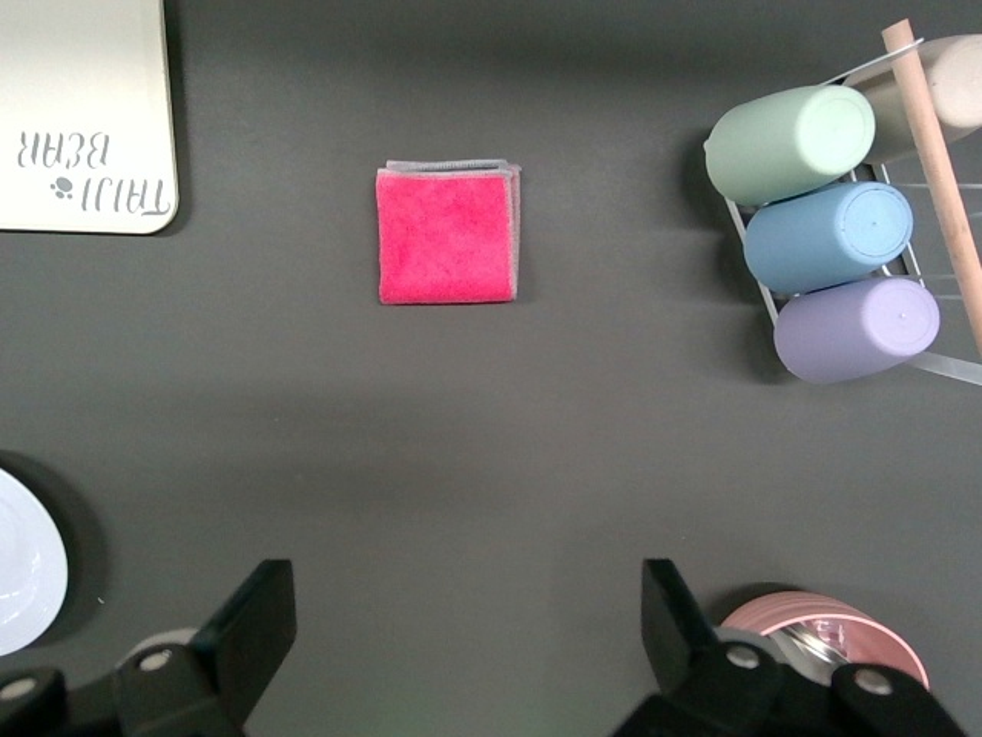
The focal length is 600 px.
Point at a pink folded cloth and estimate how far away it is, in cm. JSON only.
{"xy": [447, 235], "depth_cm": 50.8}
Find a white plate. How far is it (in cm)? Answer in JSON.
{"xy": [26, 559], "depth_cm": 58.8}
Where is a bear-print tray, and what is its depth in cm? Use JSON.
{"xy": [85, 115], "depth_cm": 50.9}
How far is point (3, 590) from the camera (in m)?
0.599
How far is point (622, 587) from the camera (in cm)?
59.1
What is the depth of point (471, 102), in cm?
50.2
